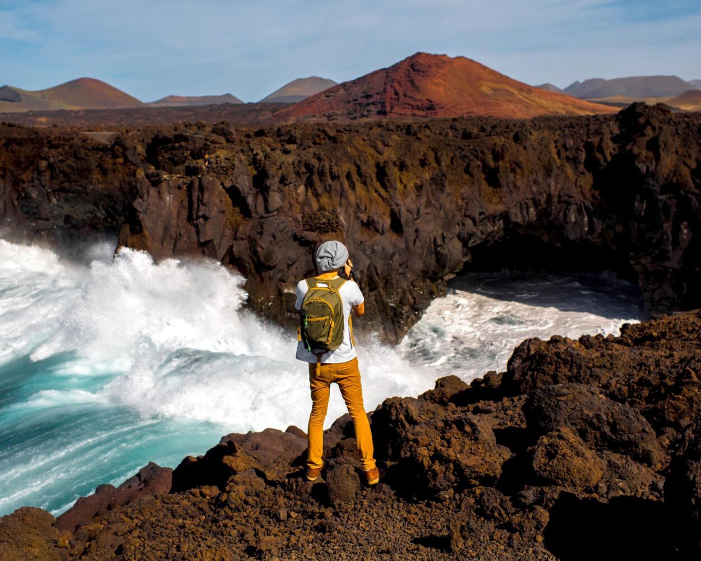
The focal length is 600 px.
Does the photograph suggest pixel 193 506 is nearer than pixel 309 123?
Yes

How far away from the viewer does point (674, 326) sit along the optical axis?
7648 mm

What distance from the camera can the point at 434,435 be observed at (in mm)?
4301

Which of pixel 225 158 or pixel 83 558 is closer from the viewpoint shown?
pixel 83 558

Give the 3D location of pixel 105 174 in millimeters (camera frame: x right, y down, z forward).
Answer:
(-6688, -2904, 16281)

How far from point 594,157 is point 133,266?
13.1 meters

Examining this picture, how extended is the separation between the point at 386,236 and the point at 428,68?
37.5m

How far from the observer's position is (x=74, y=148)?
16.7 meters

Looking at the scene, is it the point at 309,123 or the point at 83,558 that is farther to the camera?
the point at 309,123

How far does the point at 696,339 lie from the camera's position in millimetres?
7082

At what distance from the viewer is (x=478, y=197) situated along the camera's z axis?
16.0 m

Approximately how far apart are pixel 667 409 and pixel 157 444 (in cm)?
628

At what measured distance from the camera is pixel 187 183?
14.1m

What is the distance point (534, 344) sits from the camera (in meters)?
6.46

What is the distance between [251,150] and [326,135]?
2.24m

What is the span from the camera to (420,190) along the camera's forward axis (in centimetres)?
1552

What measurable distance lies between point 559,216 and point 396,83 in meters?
34.7

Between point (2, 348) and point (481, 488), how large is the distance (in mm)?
11367

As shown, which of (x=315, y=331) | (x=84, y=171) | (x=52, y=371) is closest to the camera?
(x=315, y=331)

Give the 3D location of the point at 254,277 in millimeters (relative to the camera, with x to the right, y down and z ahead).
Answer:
(-2217, -71, 13734)

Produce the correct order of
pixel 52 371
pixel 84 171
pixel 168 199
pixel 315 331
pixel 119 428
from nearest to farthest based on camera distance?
1. pixel 315 331
2. pixel 119 428
3. pixel 52 371
4. pixel 168 199
5. pixel 84 171

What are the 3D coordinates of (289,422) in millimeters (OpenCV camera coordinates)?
(-948, 2207, 9289)

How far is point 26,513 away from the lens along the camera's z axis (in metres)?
4.57
